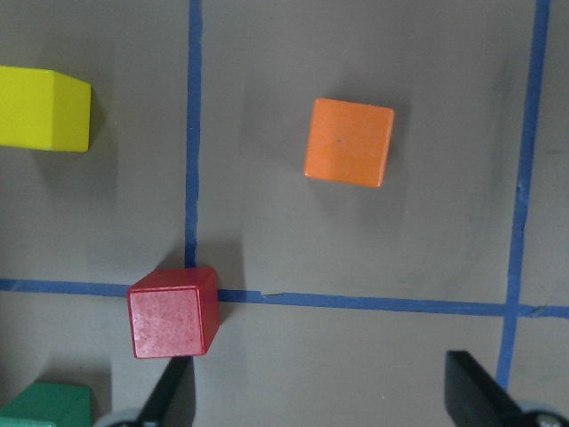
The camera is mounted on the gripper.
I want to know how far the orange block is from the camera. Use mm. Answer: Roughly 249 mm.
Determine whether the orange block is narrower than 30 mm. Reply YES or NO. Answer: NO.
